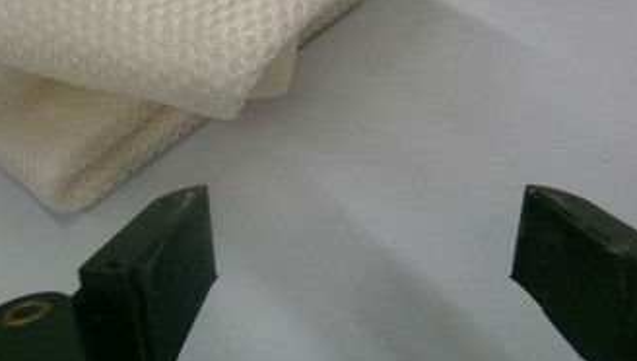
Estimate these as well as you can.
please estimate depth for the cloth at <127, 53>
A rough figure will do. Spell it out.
Twelve centimetres

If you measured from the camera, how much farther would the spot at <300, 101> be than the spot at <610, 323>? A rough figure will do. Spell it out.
Twelve centimetres

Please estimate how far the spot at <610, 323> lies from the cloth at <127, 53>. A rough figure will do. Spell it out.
Thirteen centimetres

